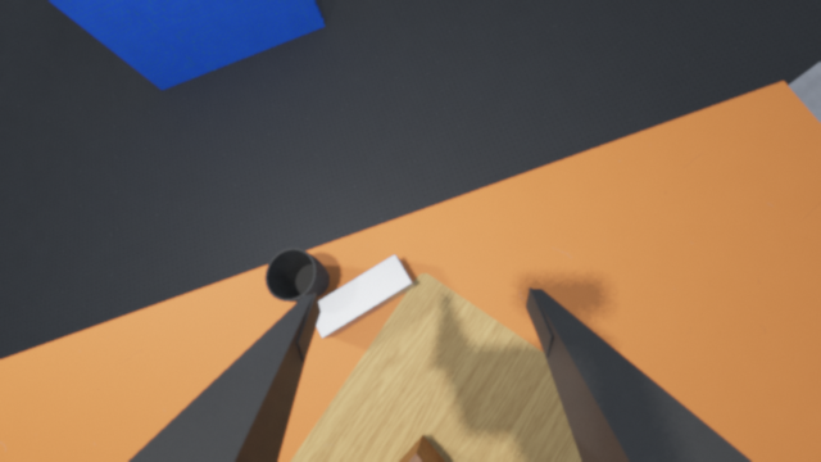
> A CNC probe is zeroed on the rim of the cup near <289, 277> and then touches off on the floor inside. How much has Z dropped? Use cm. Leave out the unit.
4.6
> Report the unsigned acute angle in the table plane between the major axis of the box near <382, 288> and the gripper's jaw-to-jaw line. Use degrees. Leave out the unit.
29
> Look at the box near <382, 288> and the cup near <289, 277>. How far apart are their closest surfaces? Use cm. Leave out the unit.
0.6
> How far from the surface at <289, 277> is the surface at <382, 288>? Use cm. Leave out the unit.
10.7
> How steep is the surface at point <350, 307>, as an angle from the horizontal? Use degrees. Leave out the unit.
0
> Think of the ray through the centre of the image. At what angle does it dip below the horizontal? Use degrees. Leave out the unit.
72
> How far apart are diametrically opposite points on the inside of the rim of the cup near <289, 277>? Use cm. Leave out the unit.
4.7
